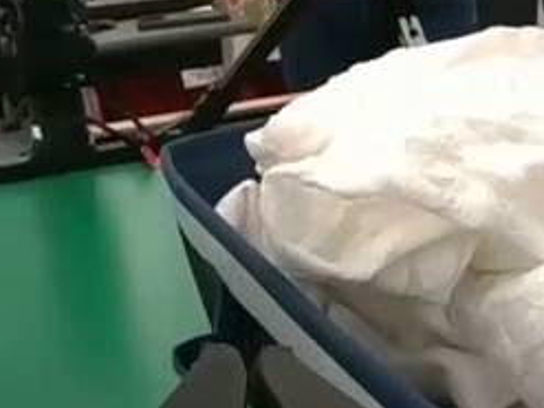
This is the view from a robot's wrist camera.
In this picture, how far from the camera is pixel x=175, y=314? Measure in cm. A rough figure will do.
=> 46 centimeters
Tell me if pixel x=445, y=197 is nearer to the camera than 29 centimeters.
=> yes
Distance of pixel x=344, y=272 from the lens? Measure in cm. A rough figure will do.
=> 22 centimeters
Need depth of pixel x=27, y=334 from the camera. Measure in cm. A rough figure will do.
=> 45 centimeters
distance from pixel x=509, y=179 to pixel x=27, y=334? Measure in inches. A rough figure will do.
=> 13 inches
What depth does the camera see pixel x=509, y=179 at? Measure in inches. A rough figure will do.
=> 8 inches
